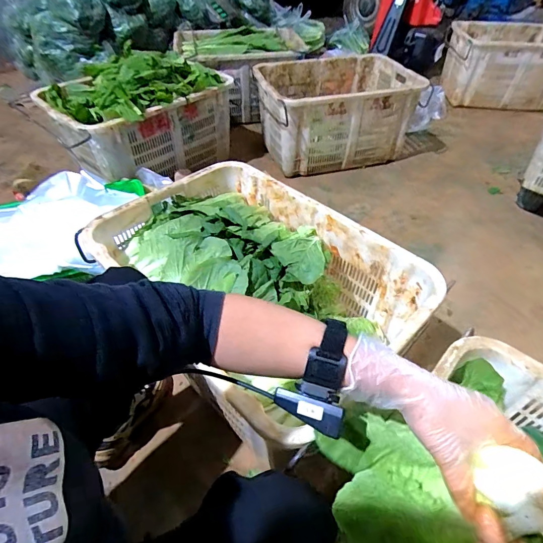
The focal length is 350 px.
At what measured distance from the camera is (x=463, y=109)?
2241mm

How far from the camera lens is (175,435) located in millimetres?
847

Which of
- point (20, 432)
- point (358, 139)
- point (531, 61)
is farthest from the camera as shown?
point (531, 61)

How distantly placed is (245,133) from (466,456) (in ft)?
5.565

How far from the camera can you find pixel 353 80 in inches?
72.89

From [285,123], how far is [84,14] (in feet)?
5.010

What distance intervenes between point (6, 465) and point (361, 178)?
1.614 metres

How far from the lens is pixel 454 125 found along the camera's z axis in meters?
2.065

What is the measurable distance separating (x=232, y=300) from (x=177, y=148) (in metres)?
1.275

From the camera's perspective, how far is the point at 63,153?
153.0 cm

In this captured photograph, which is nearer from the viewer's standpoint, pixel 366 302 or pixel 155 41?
pixel 366 302

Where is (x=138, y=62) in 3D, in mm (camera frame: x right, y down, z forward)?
(-509, -802, 1355)

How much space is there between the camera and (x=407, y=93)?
149.1 cm

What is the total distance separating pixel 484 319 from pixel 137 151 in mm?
1332

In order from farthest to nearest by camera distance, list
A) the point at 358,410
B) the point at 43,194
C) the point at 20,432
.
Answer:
the point at 43,194 → the point at 358,410 → the point at 20,432

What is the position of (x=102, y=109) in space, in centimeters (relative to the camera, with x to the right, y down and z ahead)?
(-58.8, -56.4, 122.7)

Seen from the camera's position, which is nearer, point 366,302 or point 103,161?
point 366,302

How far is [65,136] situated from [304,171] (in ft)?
3.108

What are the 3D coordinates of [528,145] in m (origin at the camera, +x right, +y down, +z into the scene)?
(1.220, -0.600, 1.681)

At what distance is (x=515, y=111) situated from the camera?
7.060 feet

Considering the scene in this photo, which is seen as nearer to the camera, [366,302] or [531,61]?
[366,302]

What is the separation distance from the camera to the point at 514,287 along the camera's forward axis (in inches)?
46.28

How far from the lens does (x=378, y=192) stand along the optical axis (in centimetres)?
157.4
